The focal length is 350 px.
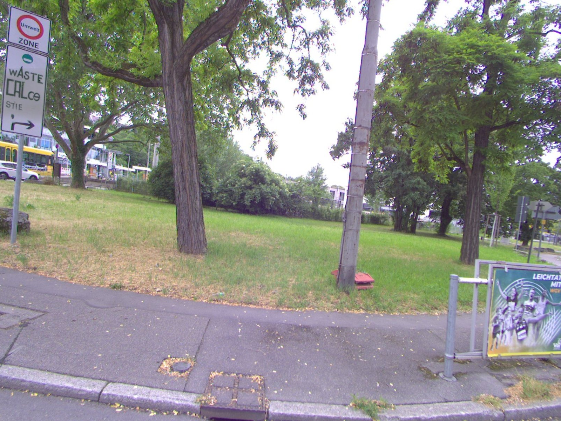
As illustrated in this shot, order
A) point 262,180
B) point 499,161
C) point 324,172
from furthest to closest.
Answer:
1. point 324,172
2. point 262,180
3. point 499,161

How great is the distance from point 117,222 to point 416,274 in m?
8.42

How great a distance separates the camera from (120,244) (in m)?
7.26

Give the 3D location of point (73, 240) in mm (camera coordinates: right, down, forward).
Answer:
(-4216, 580, 7035)

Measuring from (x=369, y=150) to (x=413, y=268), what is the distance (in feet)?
14.1

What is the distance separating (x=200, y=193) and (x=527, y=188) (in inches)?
1098

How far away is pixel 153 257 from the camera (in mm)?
6585

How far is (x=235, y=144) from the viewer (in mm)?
61496

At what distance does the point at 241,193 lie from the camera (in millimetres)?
23703

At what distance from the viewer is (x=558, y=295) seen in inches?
146

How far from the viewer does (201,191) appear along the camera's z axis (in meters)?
7.12

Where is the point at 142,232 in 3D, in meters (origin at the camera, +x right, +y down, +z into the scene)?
(-3.64, 0.55, 9.12)

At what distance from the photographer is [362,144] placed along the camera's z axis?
557 centimetres

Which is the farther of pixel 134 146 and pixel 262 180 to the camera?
pixel 134 146

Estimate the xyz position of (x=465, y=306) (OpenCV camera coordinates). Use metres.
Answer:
(3.22, 1.61, 5.99)

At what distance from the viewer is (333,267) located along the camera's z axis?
758 centimetres

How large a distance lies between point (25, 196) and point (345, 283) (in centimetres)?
1534

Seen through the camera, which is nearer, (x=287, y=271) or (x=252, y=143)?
(x=287, y=271)

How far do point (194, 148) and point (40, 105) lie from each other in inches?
108

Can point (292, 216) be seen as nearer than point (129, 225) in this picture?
No

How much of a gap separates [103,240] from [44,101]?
109 inches

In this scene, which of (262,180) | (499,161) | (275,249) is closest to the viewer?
(275,249)

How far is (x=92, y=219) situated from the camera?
1032 cm
